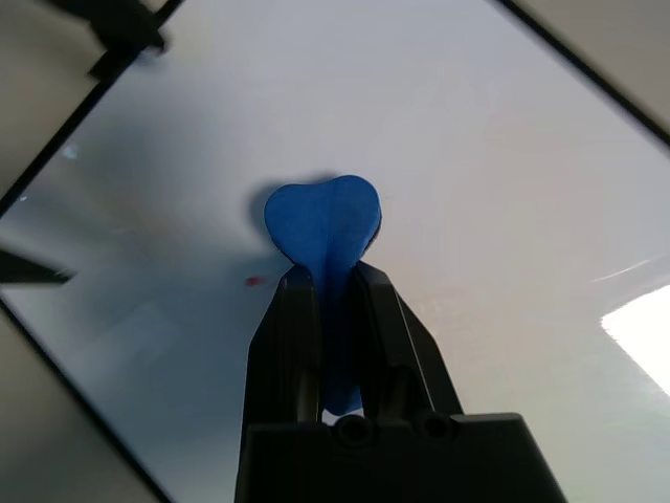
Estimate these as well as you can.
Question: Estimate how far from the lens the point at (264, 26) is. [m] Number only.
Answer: 0.180

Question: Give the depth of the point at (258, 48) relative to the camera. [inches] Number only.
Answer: 7.1

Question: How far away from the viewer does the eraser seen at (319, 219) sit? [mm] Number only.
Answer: 141

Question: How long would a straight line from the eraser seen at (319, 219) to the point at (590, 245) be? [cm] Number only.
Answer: 11.5

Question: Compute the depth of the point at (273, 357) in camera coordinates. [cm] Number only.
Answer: 8.9

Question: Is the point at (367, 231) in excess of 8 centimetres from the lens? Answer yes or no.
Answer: yes

